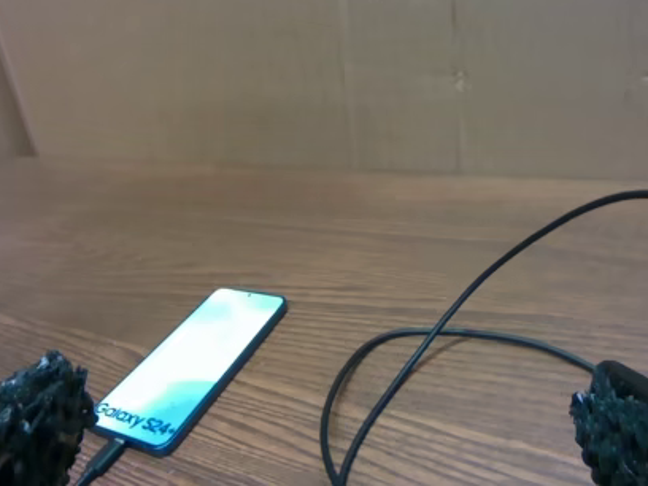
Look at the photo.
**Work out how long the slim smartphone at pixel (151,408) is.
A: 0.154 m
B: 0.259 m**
A: 0.154 m

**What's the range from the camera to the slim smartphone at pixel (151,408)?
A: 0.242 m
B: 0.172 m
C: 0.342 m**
C: 0.342 m

